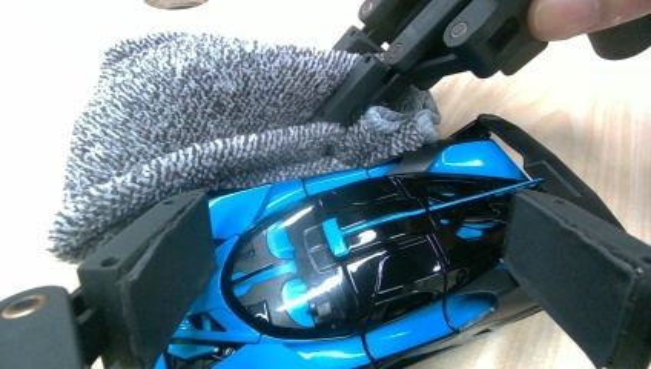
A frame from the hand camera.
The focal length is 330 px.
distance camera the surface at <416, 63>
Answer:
11.0 cm
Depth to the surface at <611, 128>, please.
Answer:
18.9 cm
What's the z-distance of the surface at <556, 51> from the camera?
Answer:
24.1 cm
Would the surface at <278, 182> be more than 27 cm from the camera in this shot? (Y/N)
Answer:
N
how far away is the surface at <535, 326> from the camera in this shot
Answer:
11.5 cm
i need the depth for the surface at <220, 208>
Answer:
10.5 cm
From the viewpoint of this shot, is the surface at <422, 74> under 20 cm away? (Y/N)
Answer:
Y
